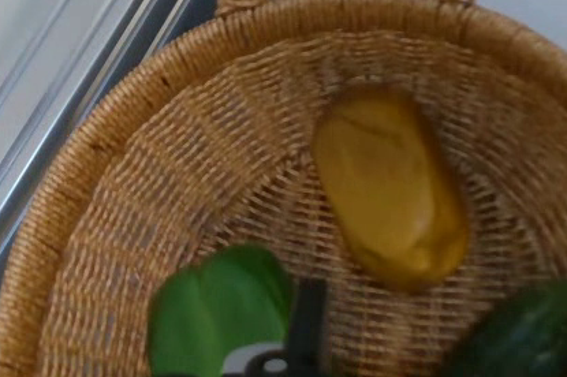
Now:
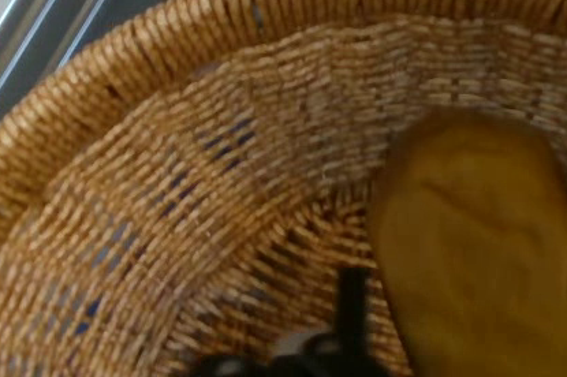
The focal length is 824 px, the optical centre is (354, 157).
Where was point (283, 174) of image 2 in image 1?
[267, 143]
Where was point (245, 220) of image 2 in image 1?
[244, 173]
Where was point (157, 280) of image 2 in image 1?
[190, 213]
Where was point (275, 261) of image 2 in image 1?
[264, 197]
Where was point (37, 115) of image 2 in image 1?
[123, 93]
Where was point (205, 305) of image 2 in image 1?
[221, 226]
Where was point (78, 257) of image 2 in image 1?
[142, 193]
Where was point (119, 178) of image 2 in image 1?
[167, 142]
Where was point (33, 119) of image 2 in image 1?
[121, 95]
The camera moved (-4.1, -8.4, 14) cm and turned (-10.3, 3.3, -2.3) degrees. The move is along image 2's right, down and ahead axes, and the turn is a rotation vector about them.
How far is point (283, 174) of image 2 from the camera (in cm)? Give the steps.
In image 1: (267, 143)
Lens distortion: small
With the camera's turn undone = (267, 143) rotated by (10.3, -3.3, 2.3) degrees = (220, -13)
Shift in y = -13 - 174 = -187 px
Pixels from centre = -13 - 157 = -170 px
Depth = (focal length * move down - pixels from centre * move ahead) / shift = (824 * (-8.4) - (-170) * 14) / (-187) = (-6921.6 - (-2380)) / (-187) = -4541.6 / (-187) = 24.3 cm
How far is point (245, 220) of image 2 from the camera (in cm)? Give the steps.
In image 1: (244, 173)
Lens distortion: small
With the camera's turn undone = (244, 173) rotated by (10.3, -3.3, 2.3) degrees = (196, 18)
Shift in y = 18 - 220 = -202 px
Pixels from centre = 18 - 157 = -139 px
Depth = (focal length * move down - pixels from centre * move ahead) / shift = (824 * (-8.4) - (-139) * 14) / (-202) = (-6921.6 - (-1946)) / (-202) = -4975.6 / (-202) = 24.6 cm
